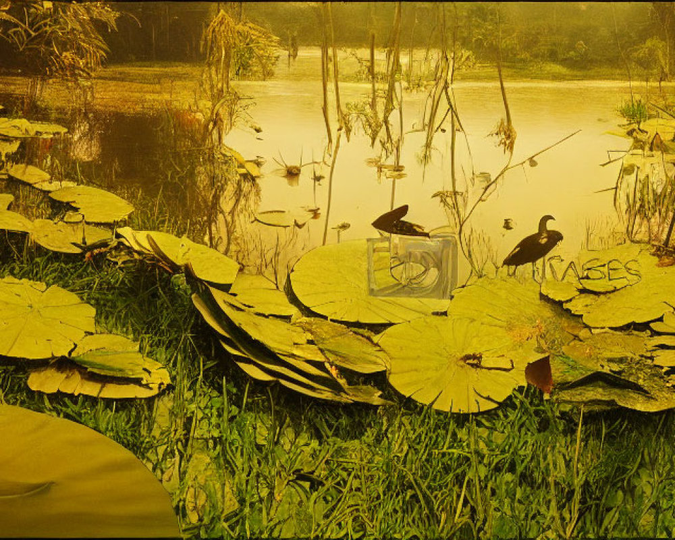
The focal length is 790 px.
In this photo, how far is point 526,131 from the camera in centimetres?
188

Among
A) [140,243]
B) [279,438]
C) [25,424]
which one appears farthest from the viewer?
[140,243]

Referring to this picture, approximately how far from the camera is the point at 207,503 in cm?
134

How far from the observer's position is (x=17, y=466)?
45.4 inches

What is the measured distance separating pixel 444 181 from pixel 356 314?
1.33 feet

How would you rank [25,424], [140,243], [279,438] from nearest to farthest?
[25,424] < [279,438] < [140,243]

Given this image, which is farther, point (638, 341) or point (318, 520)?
point (638, 341)

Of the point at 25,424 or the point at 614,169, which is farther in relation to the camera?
the point at 614,169

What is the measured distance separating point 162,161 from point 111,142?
14 centimetres

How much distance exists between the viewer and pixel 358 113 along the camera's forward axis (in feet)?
6.27

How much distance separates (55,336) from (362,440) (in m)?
0.64

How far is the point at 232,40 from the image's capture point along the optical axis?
6.26 feet

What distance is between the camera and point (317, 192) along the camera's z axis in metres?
1.94

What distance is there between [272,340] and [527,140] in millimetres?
790

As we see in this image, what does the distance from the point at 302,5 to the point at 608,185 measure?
0.84m

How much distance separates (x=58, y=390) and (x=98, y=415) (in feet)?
0.36

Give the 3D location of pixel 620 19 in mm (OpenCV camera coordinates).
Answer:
(659, -584, 1848)

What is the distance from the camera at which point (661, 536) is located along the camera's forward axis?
1.34m

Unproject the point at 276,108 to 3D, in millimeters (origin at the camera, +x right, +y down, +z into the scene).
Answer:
(-147, -388, 1904)

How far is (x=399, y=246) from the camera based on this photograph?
1892 mm

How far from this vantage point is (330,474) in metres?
1.43

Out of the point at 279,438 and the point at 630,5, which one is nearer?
the point at 279,438

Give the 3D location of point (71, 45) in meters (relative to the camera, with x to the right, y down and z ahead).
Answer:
(-0.66, -0.55, 1.96)
